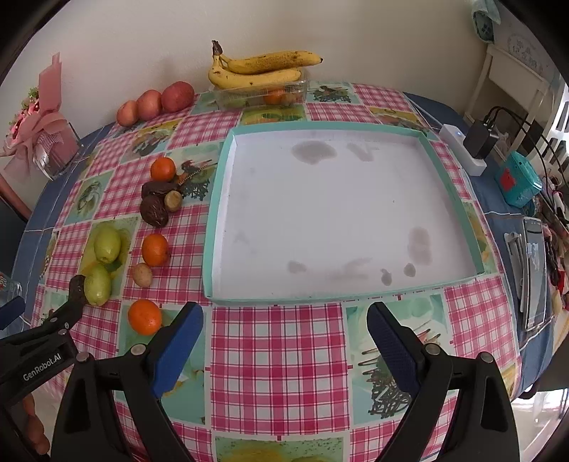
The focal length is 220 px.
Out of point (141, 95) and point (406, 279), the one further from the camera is point (141, 95).
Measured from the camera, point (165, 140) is 331 mm away.
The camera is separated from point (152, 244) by 199 mm.
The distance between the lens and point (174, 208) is 245 mm.
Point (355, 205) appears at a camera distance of 240 mm.
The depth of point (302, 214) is 237 mm.
